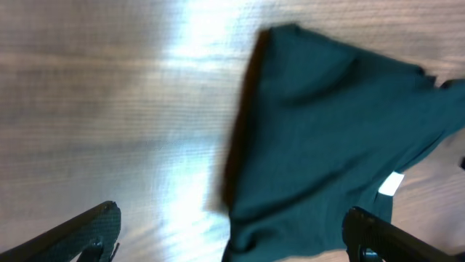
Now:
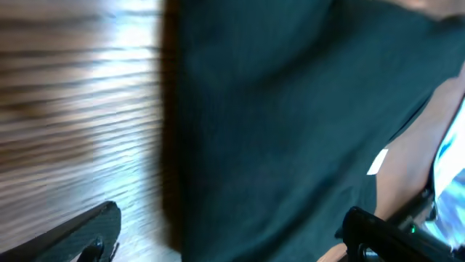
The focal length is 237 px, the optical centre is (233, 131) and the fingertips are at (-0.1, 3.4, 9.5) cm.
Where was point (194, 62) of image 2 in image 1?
[263, 87]
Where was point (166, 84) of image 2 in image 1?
[246, 95]
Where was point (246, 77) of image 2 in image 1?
[290, 100]
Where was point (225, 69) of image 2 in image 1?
[279, 93]
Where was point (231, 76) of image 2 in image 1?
[281, 98]
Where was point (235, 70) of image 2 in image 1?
[284, 95]
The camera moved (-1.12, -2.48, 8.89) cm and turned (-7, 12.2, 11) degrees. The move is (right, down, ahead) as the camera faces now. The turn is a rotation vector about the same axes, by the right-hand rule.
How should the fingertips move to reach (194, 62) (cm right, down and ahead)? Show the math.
Match in image 1: (263, 87)
Lens distortion: small
Without the rotation = (263, 87) rotated by (7, -12.2, -11) degrees = (201, 56)
Shift in x = 201 − 194 = 7 px, too small to triangulate
Estimated depth ≈ 10.6 cm
Right of the camera = (x − centre x) × depth ÷ focal length = (194 − 233) × 10.6 ÷ 237 = -1.7 cm
Down from the camera = (y − centre y) × depth ÷ focal length = (62 − 131) × 10.6 ÷ 237 = -3.1 cm
From the fingertips = (right, down, depth) − fingertips = (-1.7, -3.1, 10.6) − (-0.1, 3.4, 9.5) = (-1.6, -6.5, 1.1) cm
Is that point where the fingertips would close? no
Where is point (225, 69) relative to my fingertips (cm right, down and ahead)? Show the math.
Match in image 1: (279, 93)
Lens distortion: small
Without the rotation = (279, 93) rotated by (7, -12.2, -11) degrees = (218, 60)
Shift in y = 60 − 69 = -9 px, too small to triangulate
Estimated depth ≈ 11.1 cm
Right of the camera = (x − centre x) × depth ÷ focal length = (225 − 233) × 11.1 ÷ 237 = -0.4 cm
Down from the camera = (y − centre y) × depth ÷ focal length = (69 − 131) × 11.1 ÷ 237 = -2.9 cm
From the fingertips = (right, down, depth) − fingertips = (-0.4, -2.9, 11.1) − (-0.1, 3.4, 9.5) = (-0.3, -6.3, 1.6) cm
Is that point where the fingertips would close? no
